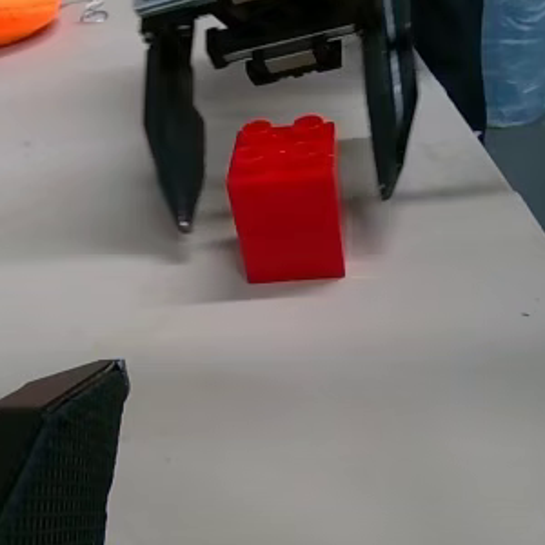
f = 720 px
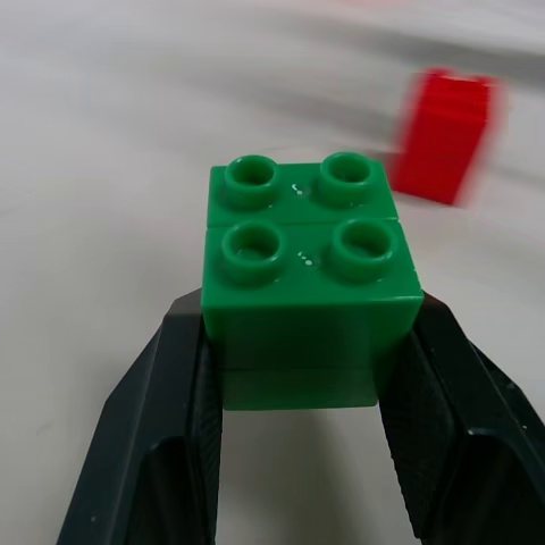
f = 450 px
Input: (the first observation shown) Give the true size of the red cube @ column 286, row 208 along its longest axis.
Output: 4.9 centimeters.
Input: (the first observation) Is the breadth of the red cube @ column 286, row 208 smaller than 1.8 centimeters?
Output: No.
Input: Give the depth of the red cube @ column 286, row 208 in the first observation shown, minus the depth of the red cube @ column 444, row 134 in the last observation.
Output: 4.8 centimeters.
